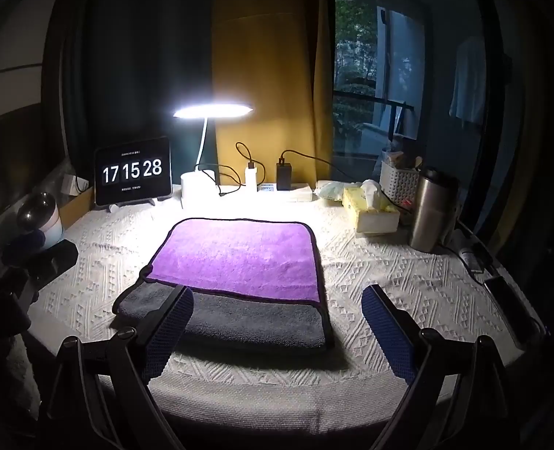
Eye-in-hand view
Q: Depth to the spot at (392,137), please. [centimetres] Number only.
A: 209.6
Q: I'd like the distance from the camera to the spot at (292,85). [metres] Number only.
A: 0.463
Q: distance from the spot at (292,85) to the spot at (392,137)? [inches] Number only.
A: 83.7
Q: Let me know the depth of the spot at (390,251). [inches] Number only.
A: 15.9
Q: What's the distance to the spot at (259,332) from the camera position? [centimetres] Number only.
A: 24.2
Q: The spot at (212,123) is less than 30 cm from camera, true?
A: No.
